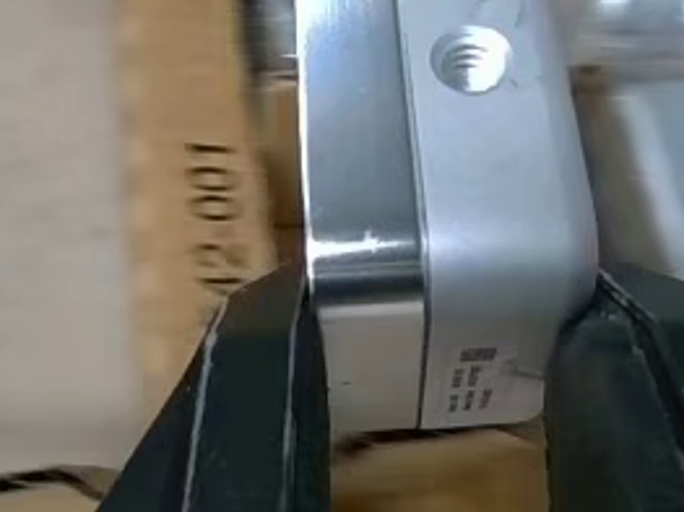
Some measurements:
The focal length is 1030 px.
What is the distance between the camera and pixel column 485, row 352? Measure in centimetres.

9.2 centimetres

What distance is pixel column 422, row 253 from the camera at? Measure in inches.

3.3 inches

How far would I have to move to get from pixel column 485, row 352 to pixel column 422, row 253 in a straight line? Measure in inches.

0.5 inches

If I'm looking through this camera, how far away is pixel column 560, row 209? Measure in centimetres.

8.3 centimetres

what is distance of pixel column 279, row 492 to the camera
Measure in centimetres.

6.5 centimetres

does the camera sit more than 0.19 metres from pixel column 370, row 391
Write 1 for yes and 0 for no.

0

